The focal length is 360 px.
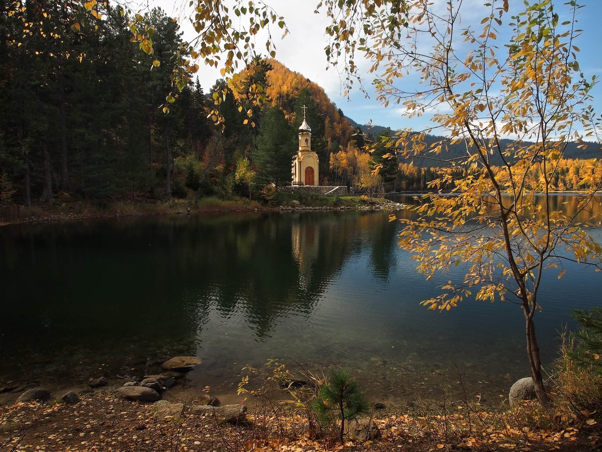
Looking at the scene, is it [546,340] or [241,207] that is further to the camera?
[241,207]

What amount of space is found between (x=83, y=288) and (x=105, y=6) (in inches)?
433

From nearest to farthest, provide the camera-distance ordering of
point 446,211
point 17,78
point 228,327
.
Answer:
point 446,211 → point 228,327 → point 17,78

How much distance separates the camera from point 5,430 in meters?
4.59

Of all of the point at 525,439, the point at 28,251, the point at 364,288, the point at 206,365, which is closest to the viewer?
the point at 525,439

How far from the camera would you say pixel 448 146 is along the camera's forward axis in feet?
13.9

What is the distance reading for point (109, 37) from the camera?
5.93 meters

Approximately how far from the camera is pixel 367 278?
14758 mm

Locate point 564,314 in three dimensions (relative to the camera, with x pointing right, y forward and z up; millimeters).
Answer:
(7578, 10344, -2552)

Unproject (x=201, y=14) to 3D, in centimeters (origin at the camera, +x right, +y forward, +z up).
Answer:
(-94, 341, 200)

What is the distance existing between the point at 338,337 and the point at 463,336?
3.17 meters

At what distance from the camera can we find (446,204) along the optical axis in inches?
171

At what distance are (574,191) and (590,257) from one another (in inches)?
31.7

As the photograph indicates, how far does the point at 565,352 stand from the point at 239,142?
57.0 m

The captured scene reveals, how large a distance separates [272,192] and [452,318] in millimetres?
38142

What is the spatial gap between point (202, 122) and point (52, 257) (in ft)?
119

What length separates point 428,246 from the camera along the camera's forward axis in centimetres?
471

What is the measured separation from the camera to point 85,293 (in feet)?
40.1

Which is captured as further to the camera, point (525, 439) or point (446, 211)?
point (446, 211)

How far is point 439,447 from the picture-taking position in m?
3.69

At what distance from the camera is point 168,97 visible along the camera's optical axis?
3695 millimetres

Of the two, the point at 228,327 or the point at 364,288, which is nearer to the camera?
the point at 228,327

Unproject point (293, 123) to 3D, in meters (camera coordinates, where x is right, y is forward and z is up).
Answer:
(-1.40, 66.31, 18.93)
